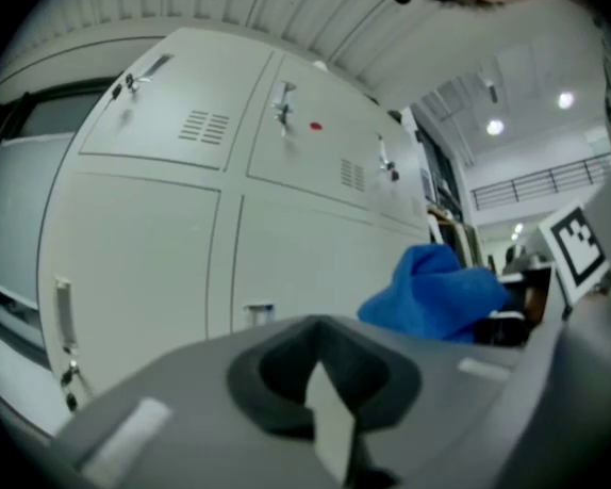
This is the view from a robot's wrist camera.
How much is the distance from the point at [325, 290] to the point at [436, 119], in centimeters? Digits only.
584.0

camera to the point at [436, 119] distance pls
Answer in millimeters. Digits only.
2976

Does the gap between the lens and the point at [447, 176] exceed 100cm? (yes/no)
yes

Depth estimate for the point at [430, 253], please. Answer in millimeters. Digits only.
138

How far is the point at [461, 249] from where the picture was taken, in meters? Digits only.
0.938

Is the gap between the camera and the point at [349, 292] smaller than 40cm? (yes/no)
yes

